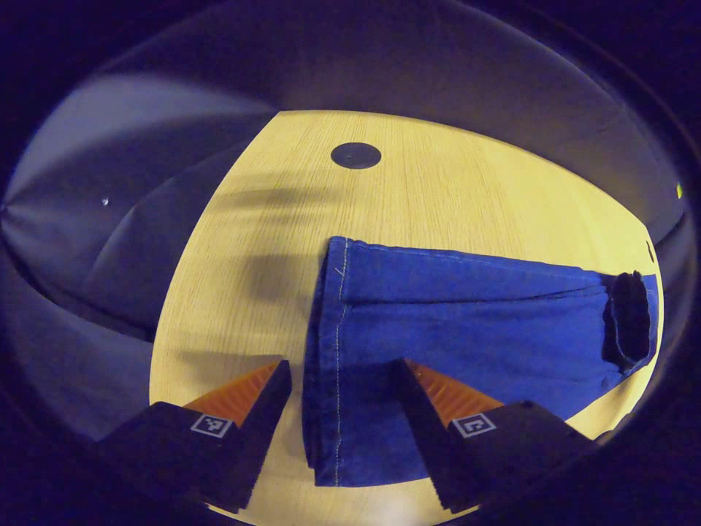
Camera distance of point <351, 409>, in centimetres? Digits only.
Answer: 10.4
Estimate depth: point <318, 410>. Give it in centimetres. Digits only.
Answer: 10.3
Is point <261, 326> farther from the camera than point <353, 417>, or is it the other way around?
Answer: point <261, 326>
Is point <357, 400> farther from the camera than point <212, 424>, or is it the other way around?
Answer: point <357, 400>
